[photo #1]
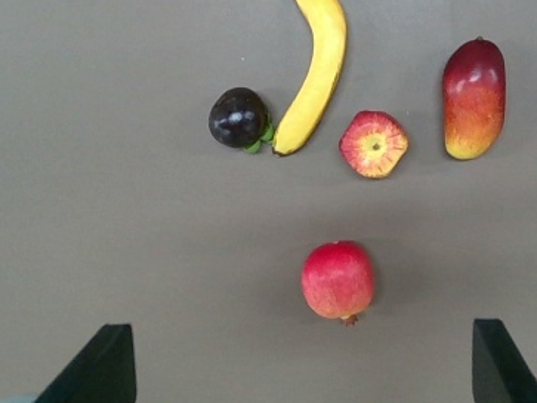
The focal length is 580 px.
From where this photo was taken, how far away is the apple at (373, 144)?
~56.2 cm
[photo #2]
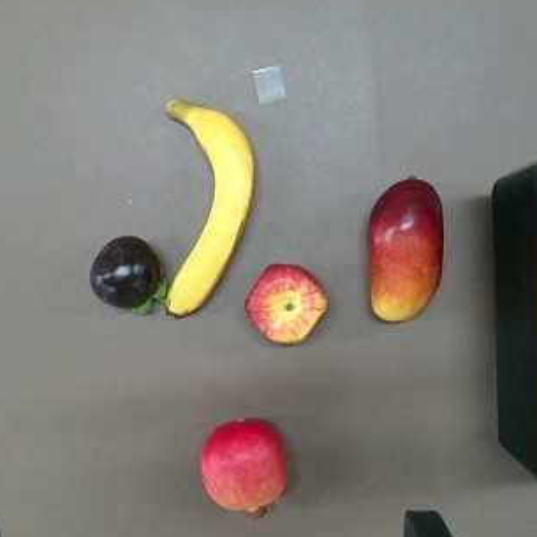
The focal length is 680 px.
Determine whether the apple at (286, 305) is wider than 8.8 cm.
Nope
